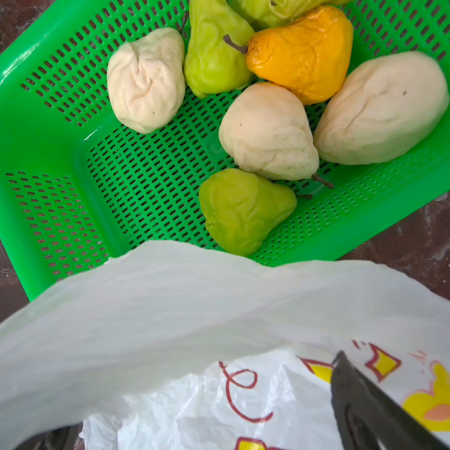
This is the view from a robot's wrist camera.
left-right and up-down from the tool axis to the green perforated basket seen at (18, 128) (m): left by 0.18, up by 0.06
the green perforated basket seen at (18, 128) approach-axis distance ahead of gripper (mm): 187
